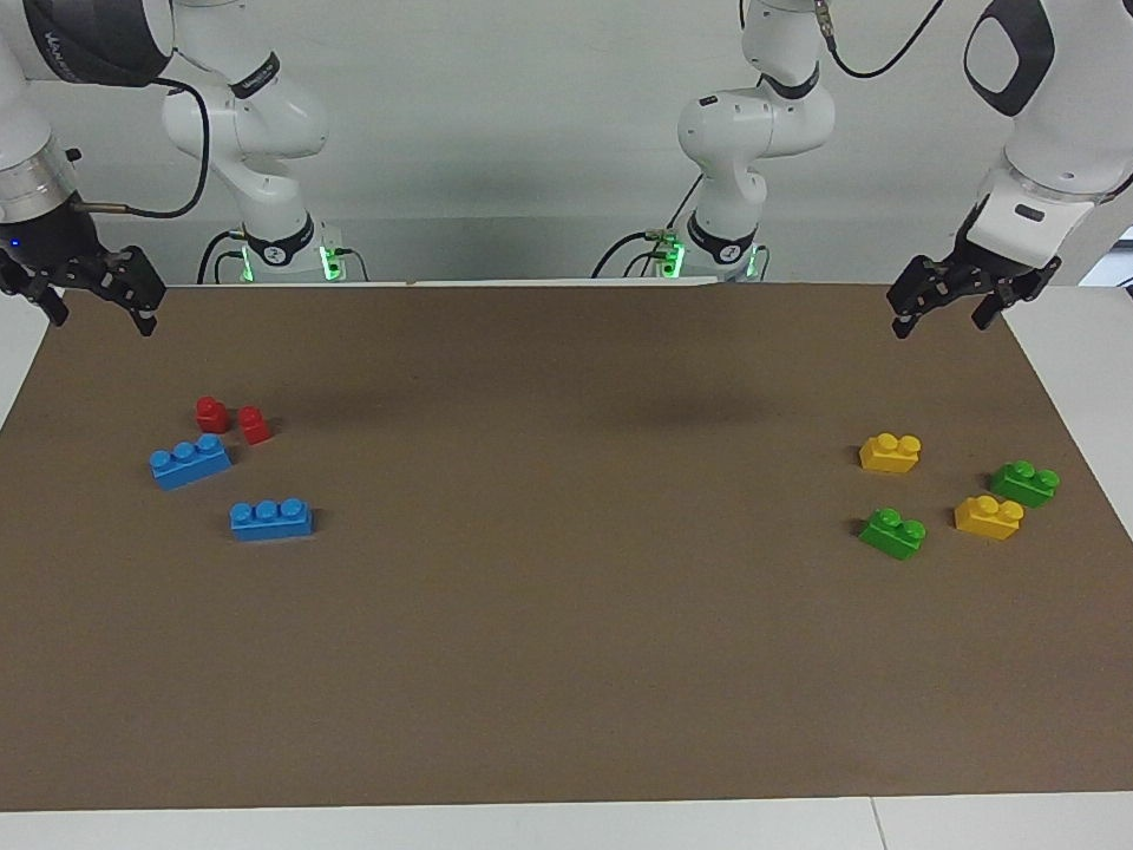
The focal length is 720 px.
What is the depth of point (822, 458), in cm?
104.5
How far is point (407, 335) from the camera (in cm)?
117.4
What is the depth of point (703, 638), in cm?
89.5
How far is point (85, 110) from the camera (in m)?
1.613
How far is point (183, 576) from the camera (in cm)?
92.5
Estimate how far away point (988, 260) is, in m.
0.662
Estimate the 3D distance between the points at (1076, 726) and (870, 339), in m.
0.599
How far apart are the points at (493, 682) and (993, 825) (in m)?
0.559
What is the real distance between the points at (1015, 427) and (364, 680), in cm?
100.5
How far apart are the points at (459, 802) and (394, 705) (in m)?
0.128
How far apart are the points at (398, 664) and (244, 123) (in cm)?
81.3
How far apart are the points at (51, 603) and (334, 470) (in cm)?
38.0
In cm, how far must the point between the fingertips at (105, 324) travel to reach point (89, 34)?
29.3
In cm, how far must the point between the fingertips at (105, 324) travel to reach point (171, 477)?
31.1
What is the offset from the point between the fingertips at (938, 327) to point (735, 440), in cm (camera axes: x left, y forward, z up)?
13.1, 28.2, -12.9
